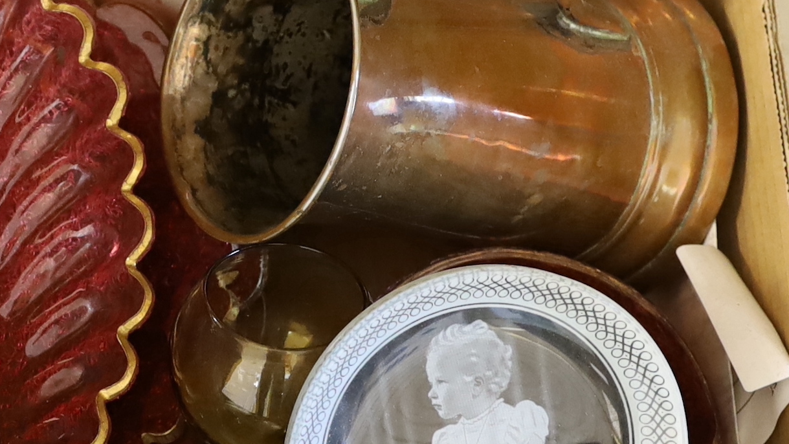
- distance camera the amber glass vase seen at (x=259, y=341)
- 56.8 centimetres.
